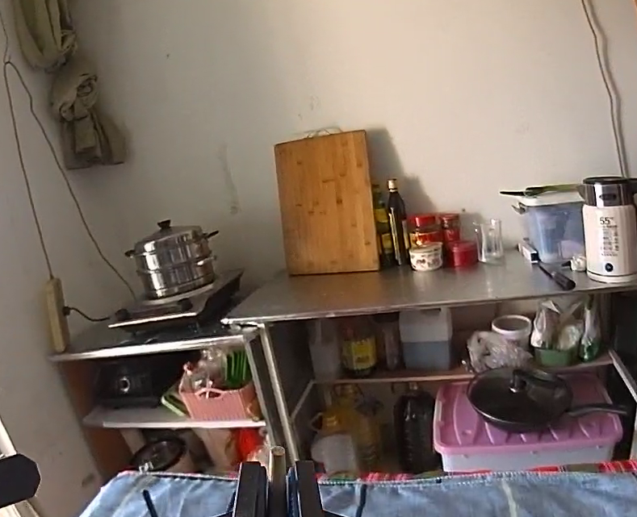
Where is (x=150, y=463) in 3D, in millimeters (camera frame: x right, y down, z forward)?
(-589, 709, 1566)

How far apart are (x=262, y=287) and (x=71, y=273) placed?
0.681 m

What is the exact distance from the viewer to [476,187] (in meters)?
1.520

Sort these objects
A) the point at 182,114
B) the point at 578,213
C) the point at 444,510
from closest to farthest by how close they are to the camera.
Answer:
the point at 444,510 → the point at 578,213 → the point at 182,114

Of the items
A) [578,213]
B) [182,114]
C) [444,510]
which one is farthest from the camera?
[182,114]

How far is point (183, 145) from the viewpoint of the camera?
5.648ft

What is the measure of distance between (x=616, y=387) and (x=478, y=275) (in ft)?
1.841

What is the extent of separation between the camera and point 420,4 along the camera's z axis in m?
1.440

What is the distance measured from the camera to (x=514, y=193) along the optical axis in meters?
1.316

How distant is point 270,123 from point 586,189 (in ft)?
3.334

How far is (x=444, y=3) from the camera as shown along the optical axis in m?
1.420

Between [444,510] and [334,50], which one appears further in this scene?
[334,50]

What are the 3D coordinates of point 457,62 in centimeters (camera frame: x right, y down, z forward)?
(44.2, -63.4, 145.4)

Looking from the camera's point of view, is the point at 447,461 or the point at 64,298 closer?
the point at 447,461

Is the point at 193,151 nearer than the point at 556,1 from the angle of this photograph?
No

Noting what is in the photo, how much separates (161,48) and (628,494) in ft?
6.035

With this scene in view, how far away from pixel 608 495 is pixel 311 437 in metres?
1.185

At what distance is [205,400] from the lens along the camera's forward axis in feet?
4.446

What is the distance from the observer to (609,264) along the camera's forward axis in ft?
3.417

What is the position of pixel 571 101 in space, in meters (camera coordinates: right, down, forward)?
(0.798, -0.529, 1.382)

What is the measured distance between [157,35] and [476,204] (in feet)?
4.127

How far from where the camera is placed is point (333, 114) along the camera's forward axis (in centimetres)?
159.1

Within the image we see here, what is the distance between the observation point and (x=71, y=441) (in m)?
1.459
